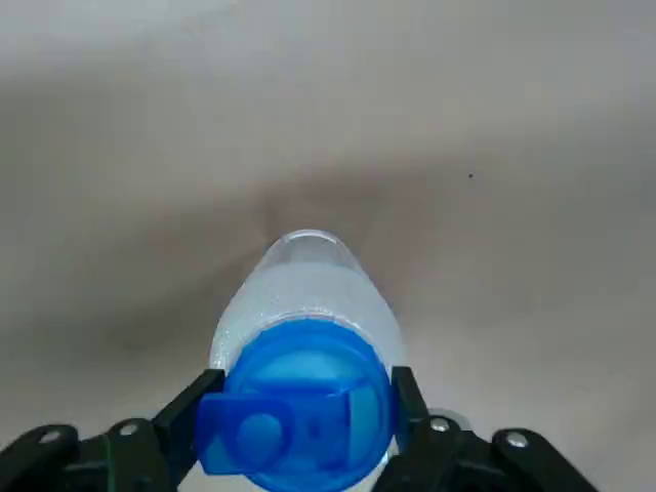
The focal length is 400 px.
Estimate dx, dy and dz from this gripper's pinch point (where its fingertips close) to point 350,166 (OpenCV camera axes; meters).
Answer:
(0.026, -0.127, 0.201)

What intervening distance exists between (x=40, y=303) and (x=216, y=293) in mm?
198

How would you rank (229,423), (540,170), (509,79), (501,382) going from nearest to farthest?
(229,423)
(509,79)
(540,170)
(501,382)

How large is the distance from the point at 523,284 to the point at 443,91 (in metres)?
0.198

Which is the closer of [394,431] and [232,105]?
[394,431]

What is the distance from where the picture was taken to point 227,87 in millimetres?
340

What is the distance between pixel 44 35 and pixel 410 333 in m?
0.428

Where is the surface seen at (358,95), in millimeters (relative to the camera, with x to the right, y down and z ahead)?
(24, -132, 337)

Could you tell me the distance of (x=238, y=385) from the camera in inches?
5.34

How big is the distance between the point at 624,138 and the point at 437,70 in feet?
0.563

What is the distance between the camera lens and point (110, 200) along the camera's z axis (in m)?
0.381

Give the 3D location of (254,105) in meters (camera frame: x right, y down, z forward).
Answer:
(-0.065, -0.127, 0.344)

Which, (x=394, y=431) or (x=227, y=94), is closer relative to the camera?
(x=394, y=431)

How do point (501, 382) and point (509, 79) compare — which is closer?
point (509, 79)

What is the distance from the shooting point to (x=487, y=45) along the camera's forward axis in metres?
0.318

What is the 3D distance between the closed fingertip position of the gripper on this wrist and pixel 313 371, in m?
0.024

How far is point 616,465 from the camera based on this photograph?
455 millimetres

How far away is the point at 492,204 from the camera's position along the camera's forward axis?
0.362m

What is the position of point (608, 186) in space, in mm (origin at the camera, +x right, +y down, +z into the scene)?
(248, -58, 350)

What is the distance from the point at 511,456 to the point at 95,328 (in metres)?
0.456

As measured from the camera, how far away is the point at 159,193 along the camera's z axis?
0.376 metres

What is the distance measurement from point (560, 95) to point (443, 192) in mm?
121

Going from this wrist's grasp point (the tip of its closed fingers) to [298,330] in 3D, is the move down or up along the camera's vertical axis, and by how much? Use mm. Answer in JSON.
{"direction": "up", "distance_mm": 22}

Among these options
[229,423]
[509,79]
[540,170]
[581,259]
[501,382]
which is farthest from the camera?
[501,382]

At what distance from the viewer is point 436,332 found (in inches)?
16.15

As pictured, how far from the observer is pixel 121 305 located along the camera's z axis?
42.1 centimetres

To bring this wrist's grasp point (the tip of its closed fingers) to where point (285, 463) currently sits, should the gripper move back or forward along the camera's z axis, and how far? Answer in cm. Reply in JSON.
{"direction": "back", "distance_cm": 2.7}
